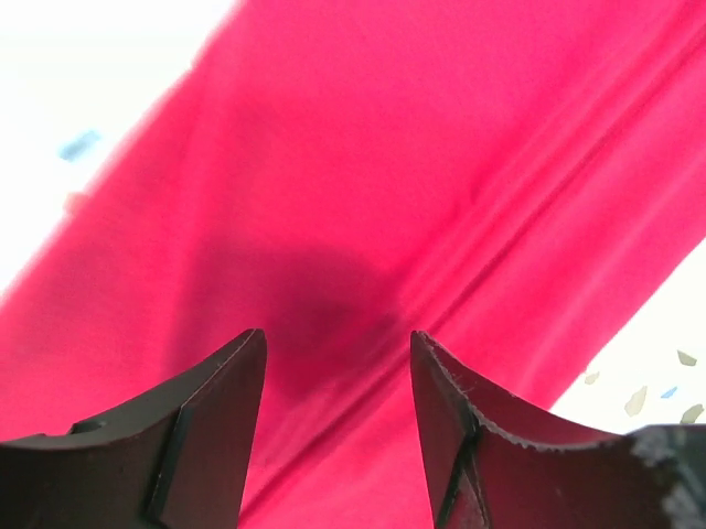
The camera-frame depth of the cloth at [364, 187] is 6.1 inches.
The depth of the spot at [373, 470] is 7.5 inches.
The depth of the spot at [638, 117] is 6.6 inches.
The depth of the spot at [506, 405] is 3.3 inches.
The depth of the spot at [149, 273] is 5.9 inches.
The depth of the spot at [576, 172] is 6.7 inches.
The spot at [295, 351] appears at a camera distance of 6.7 inches.
